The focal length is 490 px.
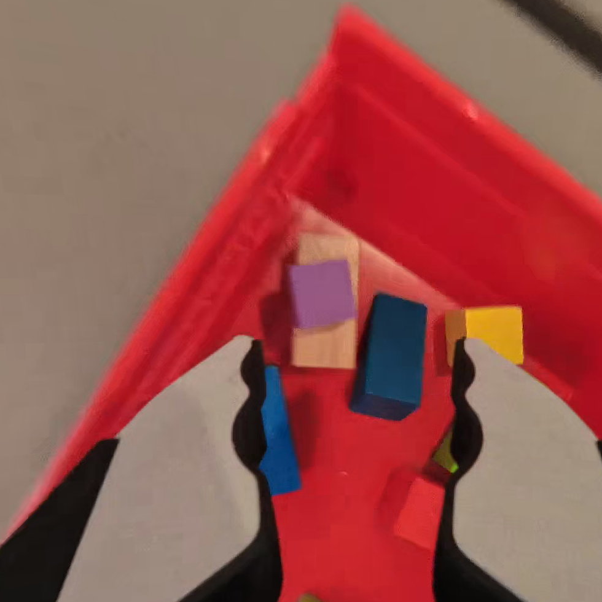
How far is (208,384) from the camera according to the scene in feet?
0.348

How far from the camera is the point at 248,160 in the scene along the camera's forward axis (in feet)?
0.535

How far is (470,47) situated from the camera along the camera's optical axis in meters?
0.278

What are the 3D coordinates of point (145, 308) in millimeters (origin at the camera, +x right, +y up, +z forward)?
(-75, -6, 259)

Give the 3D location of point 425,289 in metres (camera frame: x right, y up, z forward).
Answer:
(0.069, 0.005, 0.267)

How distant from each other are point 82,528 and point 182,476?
0.016 m

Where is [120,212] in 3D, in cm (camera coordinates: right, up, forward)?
(-8.4, 3.9, 26.1)

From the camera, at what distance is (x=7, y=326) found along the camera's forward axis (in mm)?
254

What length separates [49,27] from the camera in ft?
0.868

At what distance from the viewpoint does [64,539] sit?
72mm

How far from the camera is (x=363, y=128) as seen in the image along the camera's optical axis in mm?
208

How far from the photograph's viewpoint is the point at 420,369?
0.803 feet

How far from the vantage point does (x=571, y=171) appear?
10.97 inches
